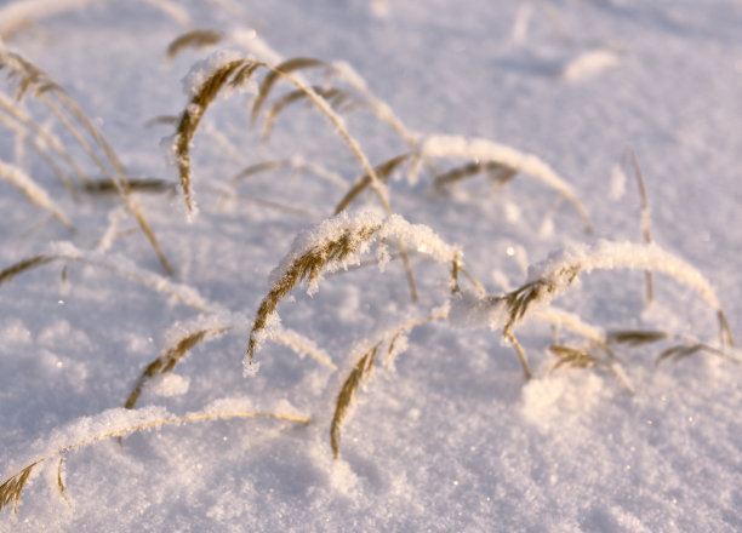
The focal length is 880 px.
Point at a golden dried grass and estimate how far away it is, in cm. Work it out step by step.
Location: (365, 374)
Endpoints: (330, 446), (439, 313)
Apparent size = sqrt((439 - 330)^2 + (446 - 313)^2) = 172 px
Physical size: about 9.0 cm
Depth = focal length * physical size / apparent size = 880 * 9.0 / 172 = 46.0 cm
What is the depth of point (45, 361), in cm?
52.4
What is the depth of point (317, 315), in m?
0.585
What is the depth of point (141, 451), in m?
0.479
